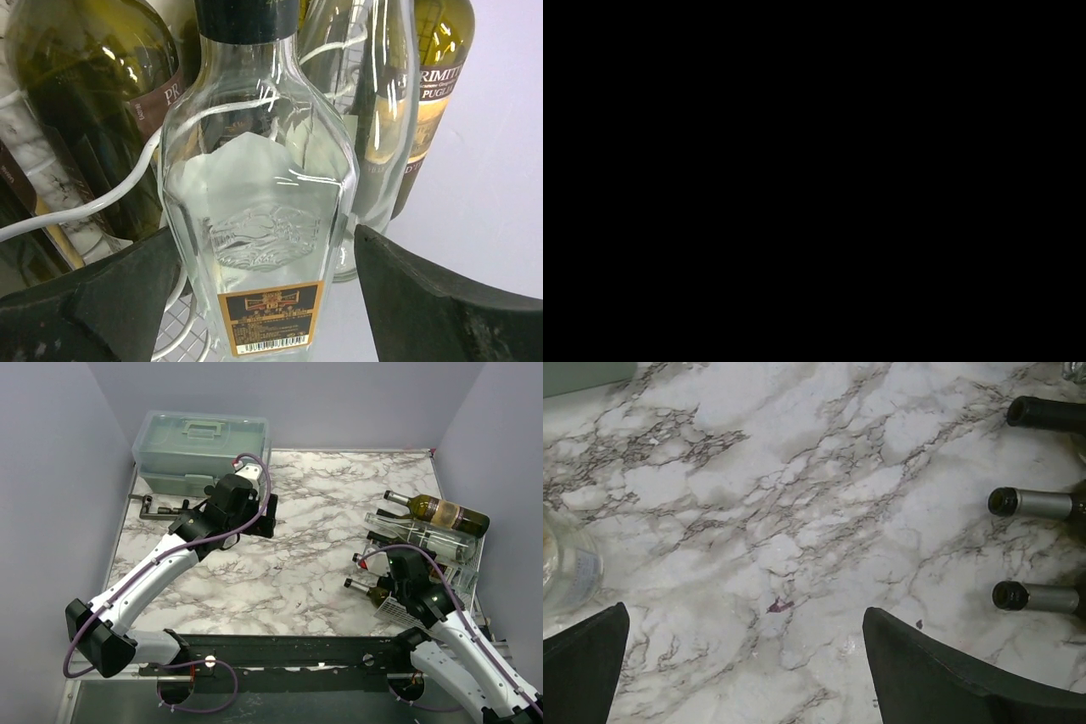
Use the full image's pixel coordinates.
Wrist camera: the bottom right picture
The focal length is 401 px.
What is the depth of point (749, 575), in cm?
38.6
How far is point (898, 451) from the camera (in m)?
0.417
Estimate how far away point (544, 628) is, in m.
0.356
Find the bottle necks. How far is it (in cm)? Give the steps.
Location: (1035, 503)
Opposite edges: (1036, 516), (1038, 491)
Span in the image = sqrt((1038 - 1036)^2 + (516 - 491)^2) = 25 px
Physical span ≈ 2.3 cm
Distance = focal length * physical span / span in the image = 401 * 2.3 / 25 = 36.9 cm
